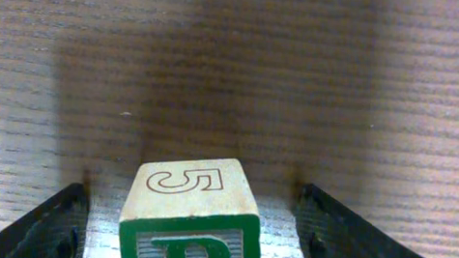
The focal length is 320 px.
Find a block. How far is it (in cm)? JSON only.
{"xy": [189, 216], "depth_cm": 6.5}
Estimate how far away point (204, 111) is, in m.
0.092
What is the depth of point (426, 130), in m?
0.093
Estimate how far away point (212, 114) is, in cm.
9.2
